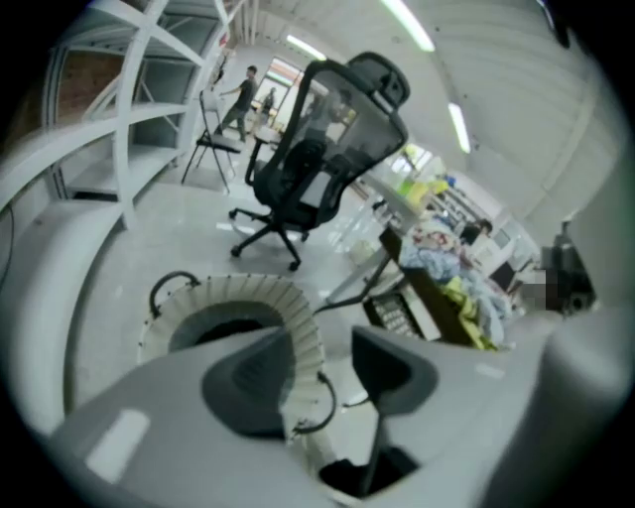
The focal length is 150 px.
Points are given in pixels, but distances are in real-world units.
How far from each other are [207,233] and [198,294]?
2.334ft

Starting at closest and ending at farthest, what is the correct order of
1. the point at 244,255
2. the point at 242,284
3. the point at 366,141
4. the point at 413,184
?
the point at 242,284 → the point at 366,141 → the point at 413,184 → the point at 244,255

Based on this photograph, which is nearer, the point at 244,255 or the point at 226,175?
the point at 244,255

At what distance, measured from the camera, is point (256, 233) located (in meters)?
0.85

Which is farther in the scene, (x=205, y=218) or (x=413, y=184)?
(x=205, y=218)

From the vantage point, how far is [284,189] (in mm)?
653

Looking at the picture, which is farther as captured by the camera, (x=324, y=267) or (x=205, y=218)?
(x=324, y=267)

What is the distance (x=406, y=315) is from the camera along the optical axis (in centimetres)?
70.8

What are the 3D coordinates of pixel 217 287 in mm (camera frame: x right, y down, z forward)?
(-237, 78, 309)

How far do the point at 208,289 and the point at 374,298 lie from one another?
0.65 metres

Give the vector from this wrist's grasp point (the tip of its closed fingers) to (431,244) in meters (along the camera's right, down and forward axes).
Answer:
(0.320, -0.081, 0.264)

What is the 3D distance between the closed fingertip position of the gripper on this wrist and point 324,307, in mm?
706

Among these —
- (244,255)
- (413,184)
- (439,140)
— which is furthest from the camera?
(439,140)

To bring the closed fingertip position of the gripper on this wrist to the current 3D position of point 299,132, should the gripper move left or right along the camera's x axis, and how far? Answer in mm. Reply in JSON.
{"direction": "left", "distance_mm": 82}

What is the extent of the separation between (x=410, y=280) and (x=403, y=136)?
583mm

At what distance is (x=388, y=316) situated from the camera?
639 millimetres

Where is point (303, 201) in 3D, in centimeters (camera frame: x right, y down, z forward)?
(-7.0, -23.9, 65.8)

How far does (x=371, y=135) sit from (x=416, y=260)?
51.3 cm

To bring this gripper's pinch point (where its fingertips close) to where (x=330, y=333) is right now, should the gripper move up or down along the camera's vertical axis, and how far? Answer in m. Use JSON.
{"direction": "down", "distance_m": 0.427}

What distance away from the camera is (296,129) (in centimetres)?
46.0

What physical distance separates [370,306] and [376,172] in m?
0.78

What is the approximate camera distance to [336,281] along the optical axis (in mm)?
1175

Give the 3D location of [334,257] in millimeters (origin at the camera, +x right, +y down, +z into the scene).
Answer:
(154, 32, 1392)

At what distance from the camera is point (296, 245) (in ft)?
3.96

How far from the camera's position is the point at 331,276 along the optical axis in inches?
46.58

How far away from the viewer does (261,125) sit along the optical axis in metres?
3.25

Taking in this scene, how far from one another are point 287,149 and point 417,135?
484.0cm
